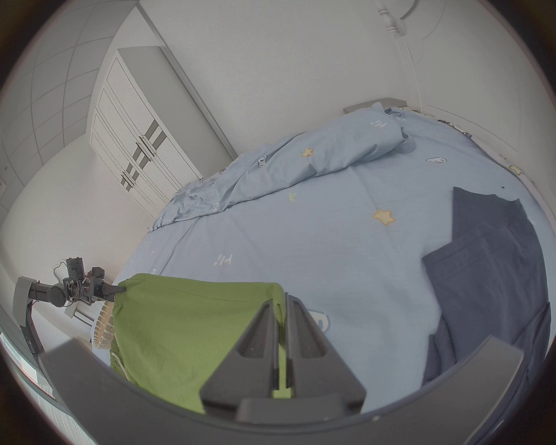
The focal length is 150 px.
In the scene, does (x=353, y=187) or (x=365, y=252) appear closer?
(x=365, y=252)

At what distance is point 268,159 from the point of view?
506 mm

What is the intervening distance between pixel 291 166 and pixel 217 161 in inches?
46.93

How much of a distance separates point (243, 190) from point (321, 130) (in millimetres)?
331

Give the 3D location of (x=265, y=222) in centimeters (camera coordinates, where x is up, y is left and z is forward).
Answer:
(0.2, 2.7, 35.3)

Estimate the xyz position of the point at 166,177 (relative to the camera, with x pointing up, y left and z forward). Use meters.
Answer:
(0.454, 1.116, 1.260)

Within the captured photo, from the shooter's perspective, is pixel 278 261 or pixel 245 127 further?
pixel 245 127

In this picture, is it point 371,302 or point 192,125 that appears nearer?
point 371,302

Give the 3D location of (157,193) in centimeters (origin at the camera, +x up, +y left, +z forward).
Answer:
(34.9, 142.8, 147.3)

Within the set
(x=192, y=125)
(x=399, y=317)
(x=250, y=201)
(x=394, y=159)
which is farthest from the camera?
(x=192, y=125)

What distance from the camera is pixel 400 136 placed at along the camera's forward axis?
27.5 centimetres

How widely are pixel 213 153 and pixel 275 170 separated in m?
1.175

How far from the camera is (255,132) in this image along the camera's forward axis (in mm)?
1303

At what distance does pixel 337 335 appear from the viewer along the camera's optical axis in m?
0.138

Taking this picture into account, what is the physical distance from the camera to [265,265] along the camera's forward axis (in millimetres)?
261

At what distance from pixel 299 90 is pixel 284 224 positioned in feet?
4.112

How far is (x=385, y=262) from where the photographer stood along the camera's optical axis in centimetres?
16.8

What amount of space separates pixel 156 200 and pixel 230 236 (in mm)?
1883

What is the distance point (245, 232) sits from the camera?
0.362 meters

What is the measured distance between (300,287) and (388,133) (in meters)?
0.414

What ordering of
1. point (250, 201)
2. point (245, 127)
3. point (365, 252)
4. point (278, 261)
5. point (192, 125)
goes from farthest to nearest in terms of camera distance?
1. point (245, 127)
2. point (192, 125)
3. point (250, 201)
4. point (278, 261)
5. point (365, 252)

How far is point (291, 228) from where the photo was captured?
0.298 metres

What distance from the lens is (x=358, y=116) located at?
397 mm
